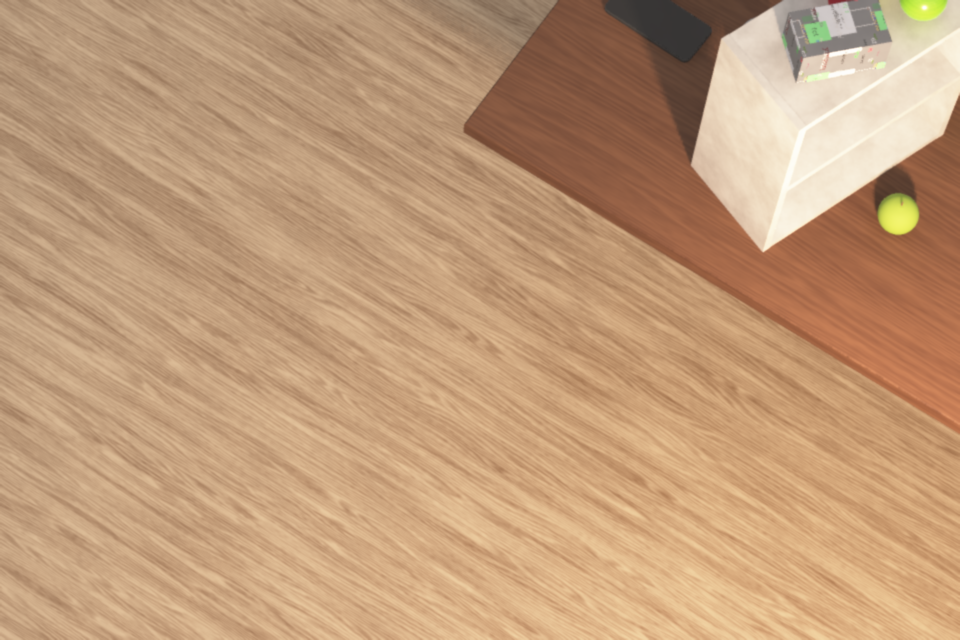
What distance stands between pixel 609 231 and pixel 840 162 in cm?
84.1

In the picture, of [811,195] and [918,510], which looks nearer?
[811,195]

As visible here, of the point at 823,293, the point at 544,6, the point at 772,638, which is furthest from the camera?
the point at 544,6

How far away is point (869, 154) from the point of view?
181.73 inches

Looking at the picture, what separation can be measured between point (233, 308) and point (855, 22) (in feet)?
4.873

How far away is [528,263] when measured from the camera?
535.2cm

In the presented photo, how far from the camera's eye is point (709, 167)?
14.931 feet

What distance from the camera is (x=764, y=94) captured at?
424.0 centimetres

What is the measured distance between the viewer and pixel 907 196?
179.15 inches

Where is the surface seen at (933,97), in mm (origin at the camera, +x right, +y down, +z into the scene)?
(674, -331, 4582)

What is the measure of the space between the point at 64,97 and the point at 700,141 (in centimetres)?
140.4

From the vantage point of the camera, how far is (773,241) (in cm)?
454.8

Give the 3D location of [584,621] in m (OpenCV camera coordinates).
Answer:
(0.172, 0.497, 5.086)

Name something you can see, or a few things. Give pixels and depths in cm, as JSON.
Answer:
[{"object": "box", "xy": [836, 40], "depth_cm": 418.7}]

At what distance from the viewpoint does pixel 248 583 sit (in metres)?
5.085

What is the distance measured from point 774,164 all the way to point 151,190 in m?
1.429

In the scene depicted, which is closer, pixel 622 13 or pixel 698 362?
pixel 622 13

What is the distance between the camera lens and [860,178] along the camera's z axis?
4.599 m
